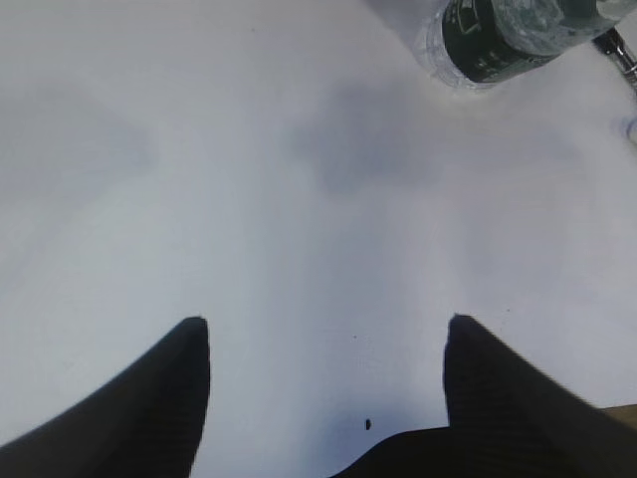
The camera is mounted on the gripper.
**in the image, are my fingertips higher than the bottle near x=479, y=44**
no

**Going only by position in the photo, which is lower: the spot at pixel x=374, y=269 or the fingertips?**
the fingertips

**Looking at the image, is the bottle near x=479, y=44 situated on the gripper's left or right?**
right

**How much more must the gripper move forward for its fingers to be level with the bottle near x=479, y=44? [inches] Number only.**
6.9

